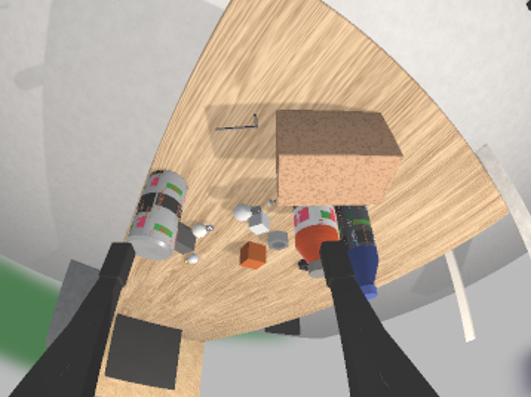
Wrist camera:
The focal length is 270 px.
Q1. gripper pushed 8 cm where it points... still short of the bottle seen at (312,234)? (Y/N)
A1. Y.

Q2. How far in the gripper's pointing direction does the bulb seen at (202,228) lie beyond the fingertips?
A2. The bulb seen at (202,228): 26.9 cm.

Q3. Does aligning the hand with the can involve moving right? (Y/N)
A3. N.

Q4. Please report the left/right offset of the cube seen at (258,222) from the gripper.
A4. Estimate: 3.4 cm right.

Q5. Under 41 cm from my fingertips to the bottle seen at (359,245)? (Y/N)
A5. Y.

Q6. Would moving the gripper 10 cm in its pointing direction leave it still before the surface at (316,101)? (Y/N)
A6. Y.

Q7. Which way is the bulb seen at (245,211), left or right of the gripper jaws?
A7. Right, I think.

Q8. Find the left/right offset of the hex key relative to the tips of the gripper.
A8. 0.5 cm right.

